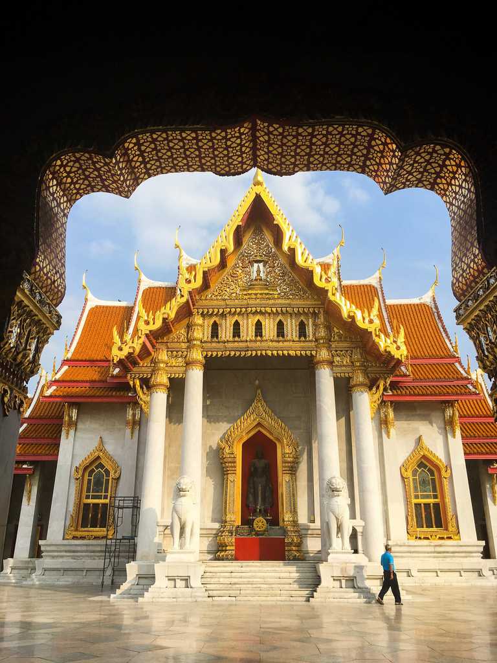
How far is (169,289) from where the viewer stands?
18.7 m

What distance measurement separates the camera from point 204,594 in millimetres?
9914

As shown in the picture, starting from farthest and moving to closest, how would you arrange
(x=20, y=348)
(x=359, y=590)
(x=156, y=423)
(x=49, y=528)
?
(x=49, y=528) > (x=156, y=423) > (x=359, y=590) > (x=20, y=348)

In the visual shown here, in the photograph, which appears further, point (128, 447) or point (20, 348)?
point (128, 447)

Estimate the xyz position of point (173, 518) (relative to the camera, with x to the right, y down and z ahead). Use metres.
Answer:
(-1.41, 3.51, 10.47)

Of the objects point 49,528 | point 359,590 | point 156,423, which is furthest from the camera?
point 49,528

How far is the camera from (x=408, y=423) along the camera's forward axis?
14.8 metres

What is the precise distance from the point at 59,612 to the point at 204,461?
600cm

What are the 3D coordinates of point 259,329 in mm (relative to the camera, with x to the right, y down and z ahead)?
(243, -51, 12695)

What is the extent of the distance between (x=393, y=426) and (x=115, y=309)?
32.6 feet

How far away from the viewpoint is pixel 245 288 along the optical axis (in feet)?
42.4

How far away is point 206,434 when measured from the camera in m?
13.9

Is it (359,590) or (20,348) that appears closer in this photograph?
(20,348)

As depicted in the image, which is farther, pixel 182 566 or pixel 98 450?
pixel 98 450

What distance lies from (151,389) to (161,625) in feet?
20.3

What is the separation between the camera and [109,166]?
172 inches

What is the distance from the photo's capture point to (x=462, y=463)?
46.6 feet

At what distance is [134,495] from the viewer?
14.0 m

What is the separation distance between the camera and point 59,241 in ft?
15.3

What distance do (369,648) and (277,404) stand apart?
357 inches

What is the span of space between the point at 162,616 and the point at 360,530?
524cm

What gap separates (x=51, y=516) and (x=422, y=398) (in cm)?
1001

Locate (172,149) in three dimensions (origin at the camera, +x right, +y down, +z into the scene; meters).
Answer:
(-0.61, -1.46, 4.48)
